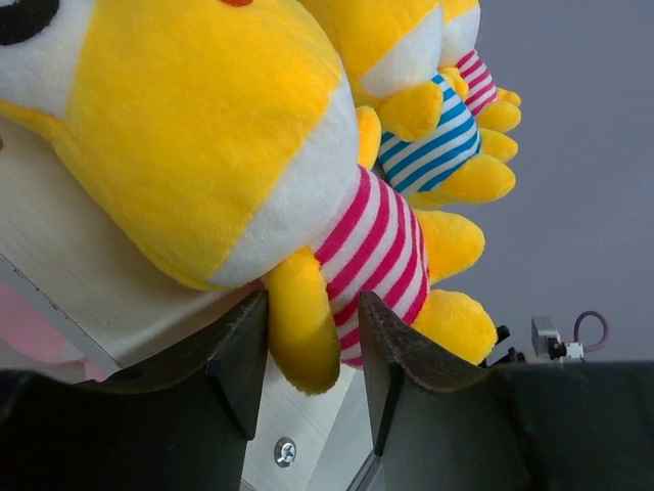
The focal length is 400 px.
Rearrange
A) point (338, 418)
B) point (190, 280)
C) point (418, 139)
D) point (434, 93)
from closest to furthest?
1. point (190, 280)
2. point (434, 93)
3. point (418, 139)
4. point (338, 418)

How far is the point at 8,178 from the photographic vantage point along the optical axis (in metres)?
0.124

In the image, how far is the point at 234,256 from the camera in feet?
0.391

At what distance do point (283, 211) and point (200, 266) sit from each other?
1.17 inches

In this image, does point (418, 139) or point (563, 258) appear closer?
point (418, 139)

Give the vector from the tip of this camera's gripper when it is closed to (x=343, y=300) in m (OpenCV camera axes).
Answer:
(0.011, 0.002, 0.000)

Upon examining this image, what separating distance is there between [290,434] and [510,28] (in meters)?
0.855

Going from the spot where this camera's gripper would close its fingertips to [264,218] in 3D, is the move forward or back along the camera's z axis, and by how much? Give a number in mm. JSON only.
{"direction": "back", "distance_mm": 33}

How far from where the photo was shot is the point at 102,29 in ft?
0.332

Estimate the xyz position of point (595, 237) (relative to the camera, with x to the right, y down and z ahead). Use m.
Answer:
(0.533, -0.027, 0.795)

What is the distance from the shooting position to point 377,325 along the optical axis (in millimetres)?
104

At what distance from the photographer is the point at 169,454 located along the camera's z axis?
0.202ft

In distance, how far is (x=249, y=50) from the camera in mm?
107

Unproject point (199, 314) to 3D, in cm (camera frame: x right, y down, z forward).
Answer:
(-5.3, 2.6, 16.1)

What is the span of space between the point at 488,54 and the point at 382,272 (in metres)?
0.816

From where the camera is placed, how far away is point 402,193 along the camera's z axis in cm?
29.1

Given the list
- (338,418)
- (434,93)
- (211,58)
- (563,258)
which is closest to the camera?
(211,58)

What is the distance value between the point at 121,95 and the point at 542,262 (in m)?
0.929

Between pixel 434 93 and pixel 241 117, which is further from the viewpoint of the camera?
pixel 434 93

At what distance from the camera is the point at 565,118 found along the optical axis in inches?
29.86

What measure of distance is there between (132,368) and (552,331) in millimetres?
534

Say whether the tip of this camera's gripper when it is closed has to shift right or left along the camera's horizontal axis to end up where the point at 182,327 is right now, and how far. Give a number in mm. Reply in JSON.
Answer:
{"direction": "left", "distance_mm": 51}

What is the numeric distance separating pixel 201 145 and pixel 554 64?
844mm

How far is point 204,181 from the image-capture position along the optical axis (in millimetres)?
109

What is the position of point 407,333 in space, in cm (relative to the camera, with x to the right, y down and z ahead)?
(1.9, 2.0, 9.7)

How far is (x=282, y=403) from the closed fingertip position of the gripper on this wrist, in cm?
6.3
